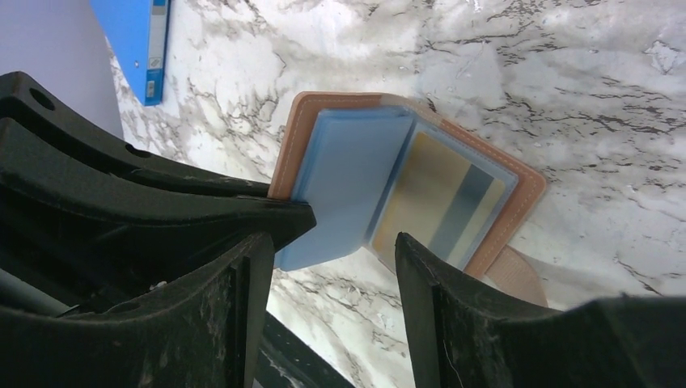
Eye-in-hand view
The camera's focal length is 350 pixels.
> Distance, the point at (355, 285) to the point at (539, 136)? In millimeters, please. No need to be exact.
164
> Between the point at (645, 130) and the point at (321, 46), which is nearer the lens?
point at (645, 130)
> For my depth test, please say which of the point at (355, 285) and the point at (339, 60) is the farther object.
point at (355, 285)
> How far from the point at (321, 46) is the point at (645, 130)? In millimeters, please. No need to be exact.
174
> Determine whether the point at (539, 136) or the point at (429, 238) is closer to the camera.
point at (539, 136)
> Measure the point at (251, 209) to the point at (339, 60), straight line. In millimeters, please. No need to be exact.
120
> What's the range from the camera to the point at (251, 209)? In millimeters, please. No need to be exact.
146
